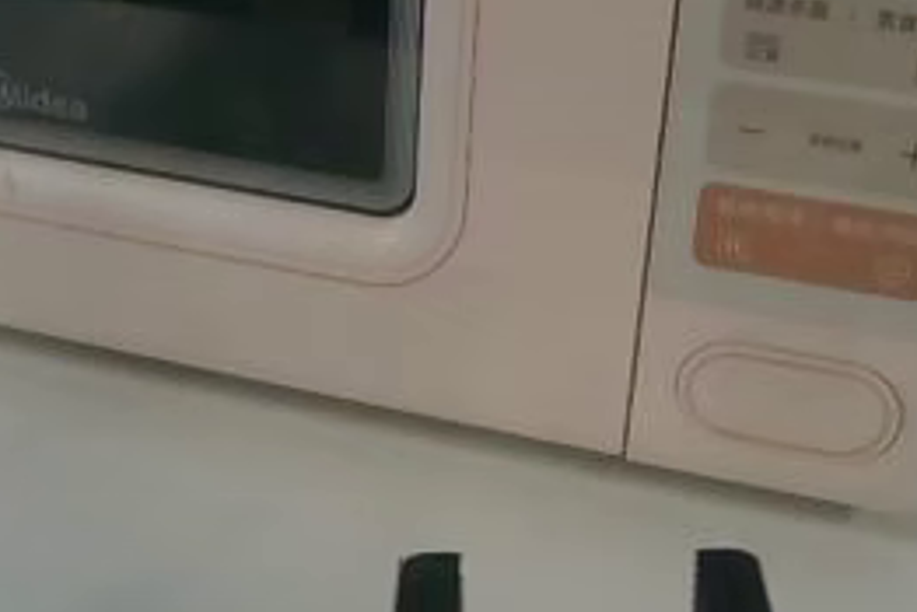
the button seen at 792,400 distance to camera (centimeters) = 35.6
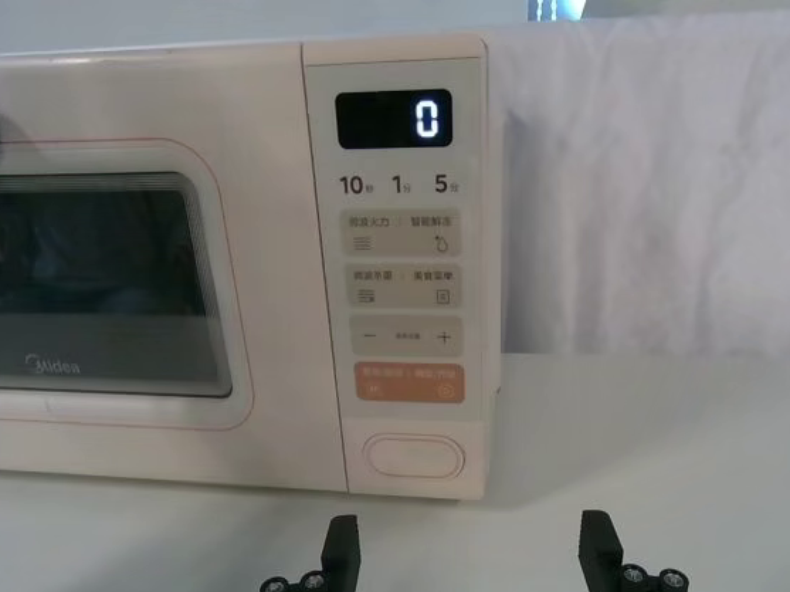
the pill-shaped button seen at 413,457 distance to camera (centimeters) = 31.5
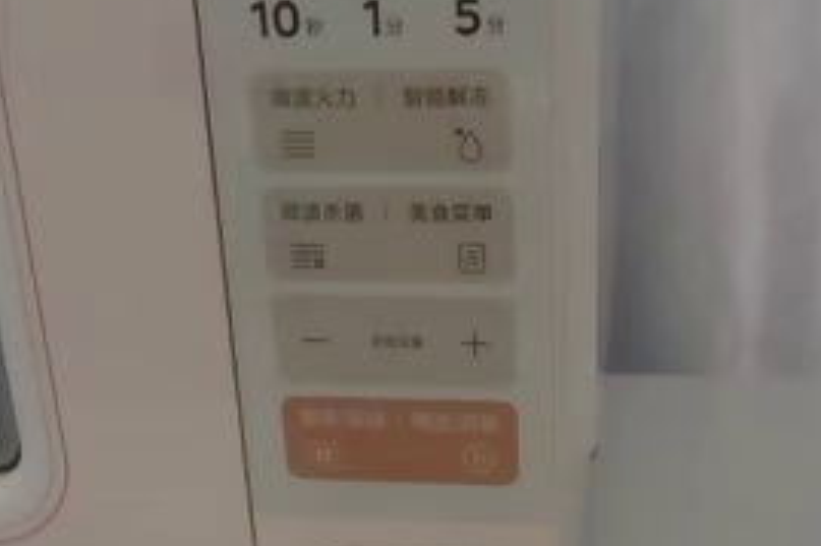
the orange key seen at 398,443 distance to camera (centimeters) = 29.7
